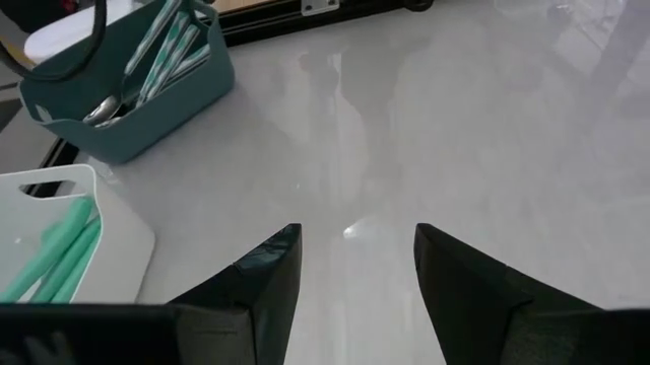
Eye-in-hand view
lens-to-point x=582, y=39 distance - 316 mm
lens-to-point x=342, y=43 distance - 399 mm
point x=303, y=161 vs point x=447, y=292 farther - point x=303, y=161
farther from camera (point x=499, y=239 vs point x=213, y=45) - point x=213, y=45
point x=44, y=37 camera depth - 1263 mm
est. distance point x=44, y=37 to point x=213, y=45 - 1415 mm
